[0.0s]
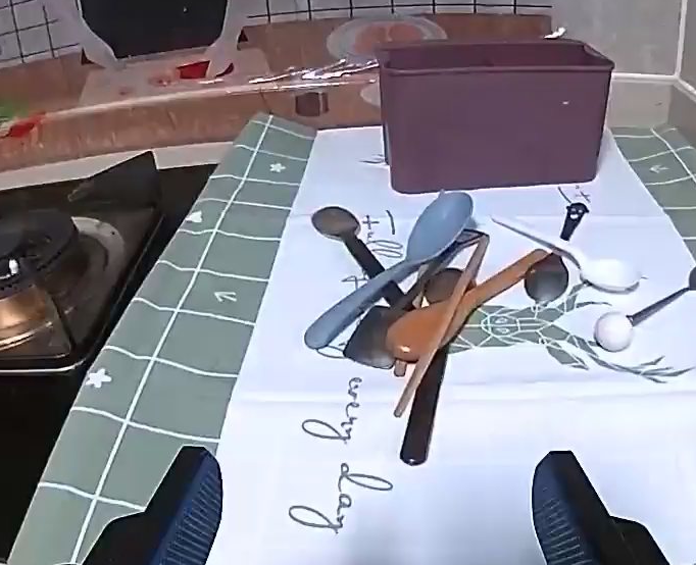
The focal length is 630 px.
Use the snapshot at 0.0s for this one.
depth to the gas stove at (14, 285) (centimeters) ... 37.7
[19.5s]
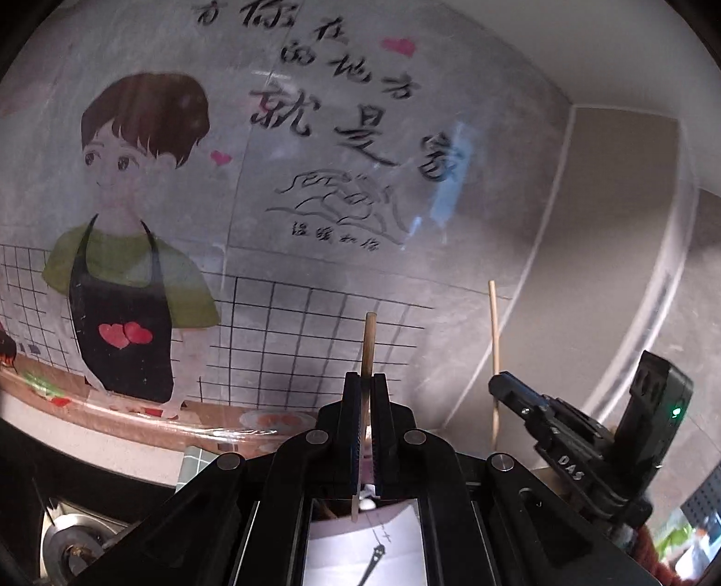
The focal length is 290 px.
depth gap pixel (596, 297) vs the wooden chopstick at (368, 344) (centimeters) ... 13.1
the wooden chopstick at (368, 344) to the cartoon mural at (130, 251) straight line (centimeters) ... 27.4
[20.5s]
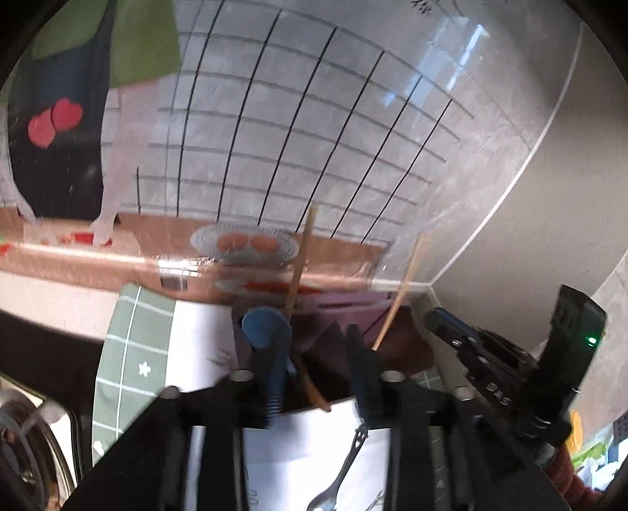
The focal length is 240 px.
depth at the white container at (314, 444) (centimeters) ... 20.9
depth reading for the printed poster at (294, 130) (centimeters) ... 16.7
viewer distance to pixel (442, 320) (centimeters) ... 18.1
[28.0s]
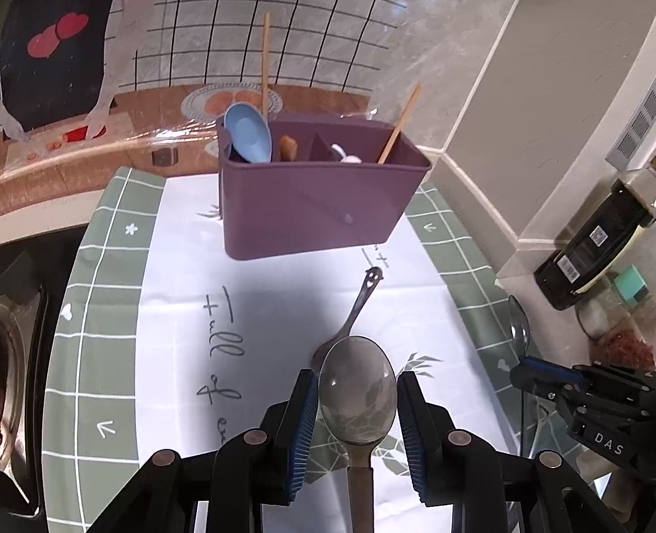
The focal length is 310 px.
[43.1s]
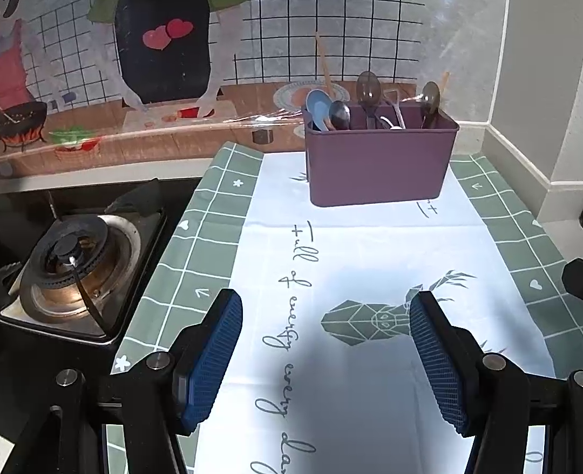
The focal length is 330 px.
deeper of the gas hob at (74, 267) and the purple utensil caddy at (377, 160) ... purple utensil caddy
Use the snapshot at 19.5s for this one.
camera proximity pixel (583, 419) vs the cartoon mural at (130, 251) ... pixel (583, 419)
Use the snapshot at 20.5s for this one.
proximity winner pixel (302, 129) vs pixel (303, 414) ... pixel (302, 129)
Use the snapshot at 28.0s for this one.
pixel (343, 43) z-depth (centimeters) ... 28.6
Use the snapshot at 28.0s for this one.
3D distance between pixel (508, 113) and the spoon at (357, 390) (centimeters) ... 38.4
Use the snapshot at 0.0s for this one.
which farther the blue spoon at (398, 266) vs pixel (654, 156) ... pixel (654, 156)
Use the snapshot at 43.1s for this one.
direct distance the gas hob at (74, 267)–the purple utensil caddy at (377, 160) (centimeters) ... 36.6
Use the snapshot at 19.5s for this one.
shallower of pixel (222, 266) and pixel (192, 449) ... pixel (222, 266)
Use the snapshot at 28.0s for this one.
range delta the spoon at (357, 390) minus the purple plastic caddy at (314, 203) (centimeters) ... -13.5
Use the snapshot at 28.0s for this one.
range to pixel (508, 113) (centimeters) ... 31.4
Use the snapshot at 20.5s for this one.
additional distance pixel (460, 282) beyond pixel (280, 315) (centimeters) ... 17.0
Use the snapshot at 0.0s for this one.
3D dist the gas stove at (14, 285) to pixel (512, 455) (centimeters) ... 32.5
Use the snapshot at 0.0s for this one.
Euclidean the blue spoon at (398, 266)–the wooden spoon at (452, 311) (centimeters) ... 6.5
